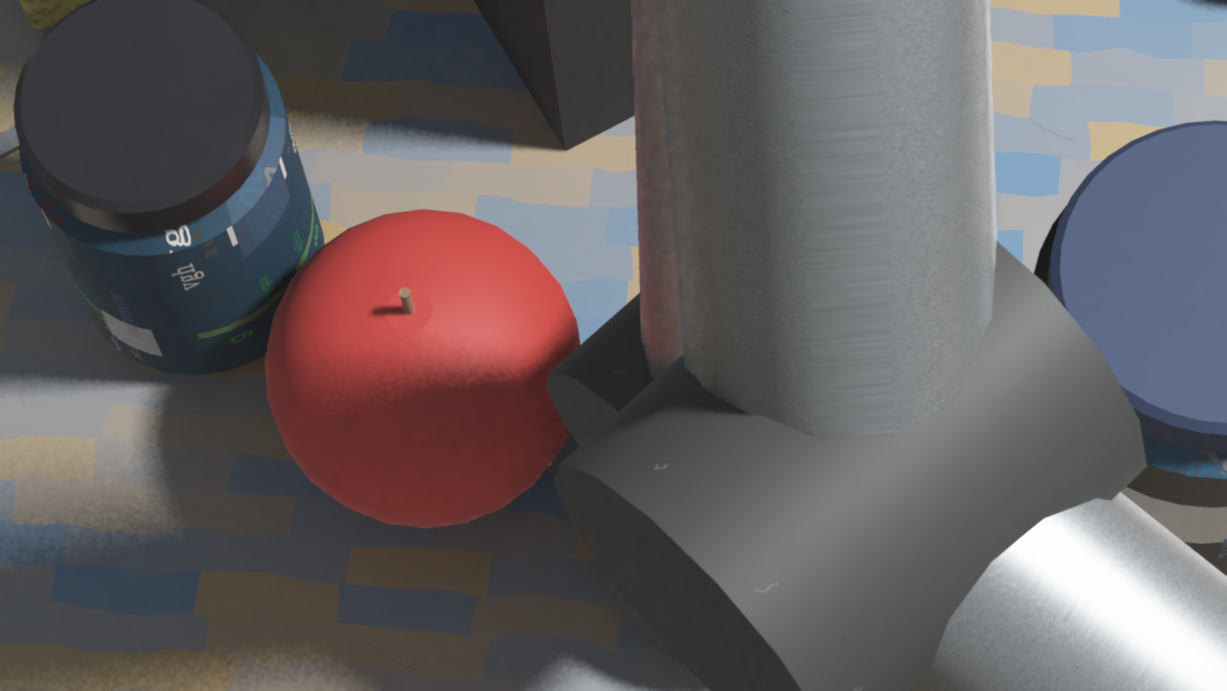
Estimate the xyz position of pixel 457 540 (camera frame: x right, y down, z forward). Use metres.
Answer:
(-0.039, 0.049, 0.855)

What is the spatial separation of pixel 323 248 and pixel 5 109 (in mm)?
131

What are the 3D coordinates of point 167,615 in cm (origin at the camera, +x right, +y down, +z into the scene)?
(-11.1, 6.7, 85.1)

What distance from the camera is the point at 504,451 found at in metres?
0.808

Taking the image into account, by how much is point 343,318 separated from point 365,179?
0.099 meters

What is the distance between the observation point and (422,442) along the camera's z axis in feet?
2.627

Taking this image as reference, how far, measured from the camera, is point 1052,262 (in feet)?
2.493

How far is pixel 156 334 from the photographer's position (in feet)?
2.779

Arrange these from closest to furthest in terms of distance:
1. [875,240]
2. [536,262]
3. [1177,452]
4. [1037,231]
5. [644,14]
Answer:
[875,240] → [644,14] → [1177,452] → [536,262] → [1037,231]

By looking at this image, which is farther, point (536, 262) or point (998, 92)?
point (998, 92)

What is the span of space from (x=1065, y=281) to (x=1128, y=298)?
0.014 metres

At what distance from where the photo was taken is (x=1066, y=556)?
506 mm

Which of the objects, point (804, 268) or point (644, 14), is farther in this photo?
point (644, 14)

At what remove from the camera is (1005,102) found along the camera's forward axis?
89.5cm

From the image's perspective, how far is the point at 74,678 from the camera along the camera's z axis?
84.6cm

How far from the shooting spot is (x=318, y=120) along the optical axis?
903 mm

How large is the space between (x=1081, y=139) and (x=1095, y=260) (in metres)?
0.137
